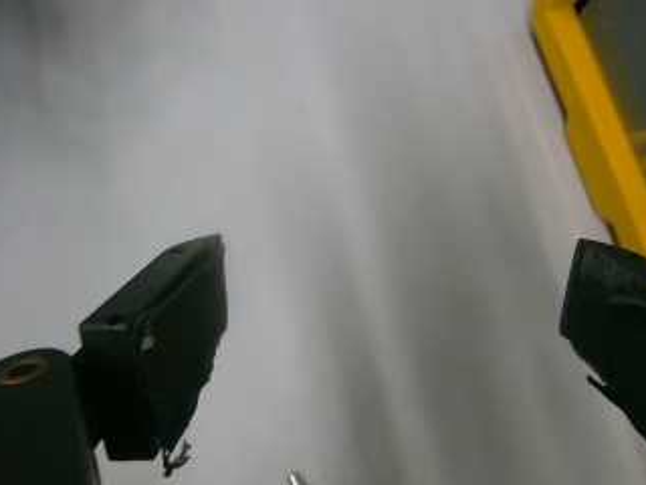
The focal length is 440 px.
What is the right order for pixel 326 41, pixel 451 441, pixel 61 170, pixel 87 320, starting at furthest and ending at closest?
pixel 326 41 → pixel 61 170 → pixel 451 441 → pixel 87 320

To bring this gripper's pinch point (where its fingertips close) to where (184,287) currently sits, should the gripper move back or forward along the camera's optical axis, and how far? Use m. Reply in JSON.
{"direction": "back", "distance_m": 0.033}

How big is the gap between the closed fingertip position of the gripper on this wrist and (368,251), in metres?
0.104

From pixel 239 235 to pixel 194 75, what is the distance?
3.55 inches

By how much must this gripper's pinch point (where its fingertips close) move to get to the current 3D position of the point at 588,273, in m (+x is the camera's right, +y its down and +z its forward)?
(0.038, -0.002, -0.026)

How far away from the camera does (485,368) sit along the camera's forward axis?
0.204 metres

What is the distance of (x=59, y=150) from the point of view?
8.66 inches

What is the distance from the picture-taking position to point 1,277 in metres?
0.204

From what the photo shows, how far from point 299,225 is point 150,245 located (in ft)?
0.232

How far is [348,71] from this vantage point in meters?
0.238

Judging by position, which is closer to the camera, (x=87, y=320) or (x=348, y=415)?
(x=87, y=320)

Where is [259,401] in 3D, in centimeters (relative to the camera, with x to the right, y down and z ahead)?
(-2.8, 7.1, 19.6)

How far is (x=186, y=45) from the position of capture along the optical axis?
9.34 inches

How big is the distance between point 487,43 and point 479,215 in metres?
0.105

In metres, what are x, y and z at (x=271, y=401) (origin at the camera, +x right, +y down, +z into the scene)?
(-0.023, 0.071, 0.197)

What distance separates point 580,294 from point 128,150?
8.20 inches

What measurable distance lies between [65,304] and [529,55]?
10.87 inches

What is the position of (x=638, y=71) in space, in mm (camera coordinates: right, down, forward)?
(149, -81, 197)

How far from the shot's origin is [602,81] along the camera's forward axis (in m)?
0.217

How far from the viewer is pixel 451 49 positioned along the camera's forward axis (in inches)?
9.66

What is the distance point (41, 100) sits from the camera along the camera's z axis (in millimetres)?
226

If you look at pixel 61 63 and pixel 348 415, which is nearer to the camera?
pixel 348 415

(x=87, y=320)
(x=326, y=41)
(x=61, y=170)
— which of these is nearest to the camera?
(x=87, y=320)

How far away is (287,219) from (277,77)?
3.10 inches

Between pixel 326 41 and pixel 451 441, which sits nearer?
pixel 451 441

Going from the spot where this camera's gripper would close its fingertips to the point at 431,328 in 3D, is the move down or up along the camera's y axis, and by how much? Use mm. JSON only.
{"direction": "down", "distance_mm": 33}

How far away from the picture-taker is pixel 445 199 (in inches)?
8.79
